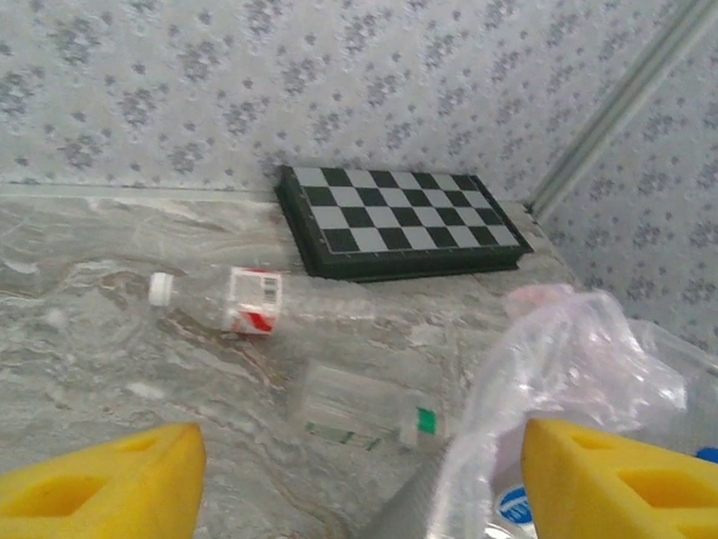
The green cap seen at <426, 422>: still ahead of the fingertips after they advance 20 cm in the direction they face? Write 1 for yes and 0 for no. 1
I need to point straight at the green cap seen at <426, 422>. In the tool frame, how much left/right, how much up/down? Aligning the claw with the green cap seen at <426, 422> in gripper coordinates takes 2.5 in right and 9.8 in down.
